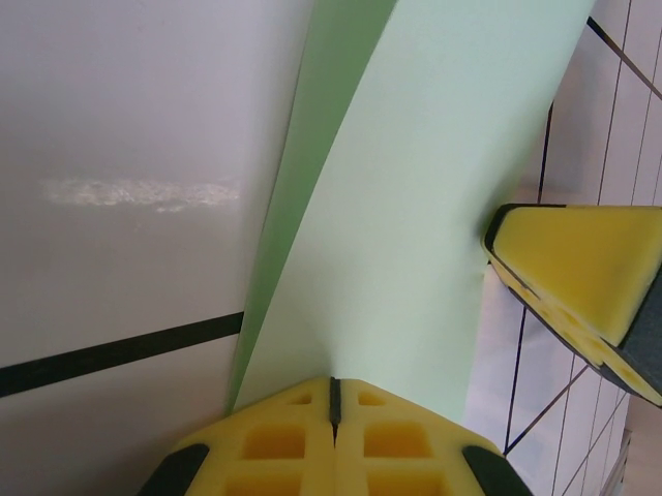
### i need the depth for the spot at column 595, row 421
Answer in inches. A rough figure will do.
14 inches

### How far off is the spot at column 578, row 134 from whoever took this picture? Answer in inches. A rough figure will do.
8 inches

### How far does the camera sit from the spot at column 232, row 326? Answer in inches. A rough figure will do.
3 inches

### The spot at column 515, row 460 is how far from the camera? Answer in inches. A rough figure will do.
8 inches

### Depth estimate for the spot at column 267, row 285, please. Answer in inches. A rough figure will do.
3 inches

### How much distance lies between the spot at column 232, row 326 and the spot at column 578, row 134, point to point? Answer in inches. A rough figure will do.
8 inches

